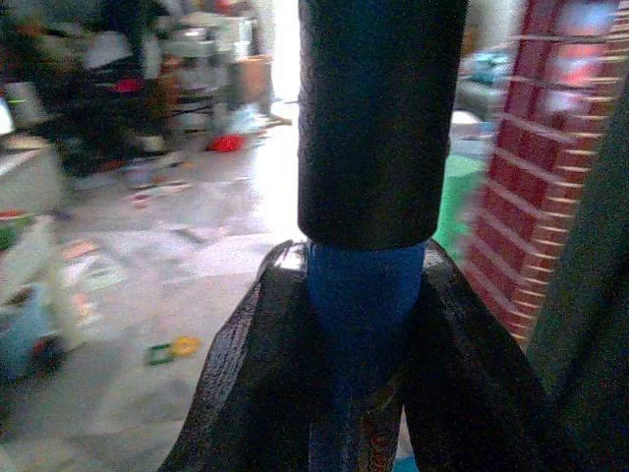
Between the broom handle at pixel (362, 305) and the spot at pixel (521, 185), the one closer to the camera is the broom handle at pixel (362, 305).
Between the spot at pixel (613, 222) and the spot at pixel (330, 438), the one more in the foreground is the spot at pixel (330, 438).
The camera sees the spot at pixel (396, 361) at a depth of 72 mm.
